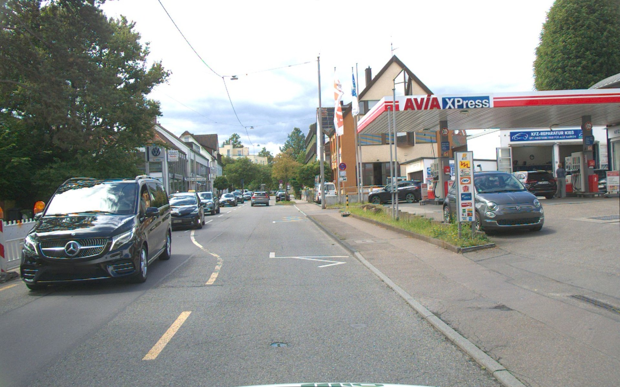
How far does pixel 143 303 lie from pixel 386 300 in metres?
3.50

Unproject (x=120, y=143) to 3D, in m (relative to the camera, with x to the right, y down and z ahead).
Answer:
(-11.19, -2.59, 30.06)

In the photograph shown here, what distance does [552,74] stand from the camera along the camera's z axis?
49411mm

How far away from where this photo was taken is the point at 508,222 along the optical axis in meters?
12.4

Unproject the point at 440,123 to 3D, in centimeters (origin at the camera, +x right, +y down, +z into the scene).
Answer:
(619, -315, 2571)

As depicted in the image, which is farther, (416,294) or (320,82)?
(320,82)

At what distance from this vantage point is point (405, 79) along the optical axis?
1998 inches

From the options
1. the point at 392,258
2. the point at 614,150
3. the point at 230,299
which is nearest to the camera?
the point at 230,299

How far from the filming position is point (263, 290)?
834 cm

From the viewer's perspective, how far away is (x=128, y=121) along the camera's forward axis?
29.7 m

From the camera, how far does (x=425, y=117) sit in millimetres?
23827

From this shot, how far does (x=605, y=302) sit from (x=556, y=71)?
159ft

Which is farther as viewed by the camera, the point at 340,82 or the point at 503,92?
the point at 340,82

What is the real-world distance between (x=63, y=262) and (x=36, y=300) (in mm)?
686

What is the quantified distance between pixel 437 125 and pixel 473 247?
16334 millimetres

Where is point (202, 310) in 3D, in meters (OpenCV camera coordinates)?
(-1.50, 1.54, 6.98)

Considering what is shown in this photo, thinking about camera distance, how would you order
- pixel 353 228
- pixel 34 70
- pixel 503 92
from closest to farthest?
pixel 353 228 → pixel 503 92 → pixel 34 70

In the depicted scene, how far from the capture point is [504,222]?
40.6 ft

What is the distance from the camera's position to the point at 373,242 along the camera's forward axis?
568 inches

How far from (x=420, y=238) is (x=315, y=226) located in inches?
383

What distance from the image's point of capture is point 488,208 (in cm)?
1270

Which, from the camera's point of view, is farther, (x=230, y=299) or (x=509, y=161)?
(x=509, y=161)

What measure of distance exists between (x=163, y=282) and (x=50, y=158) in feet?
94.9
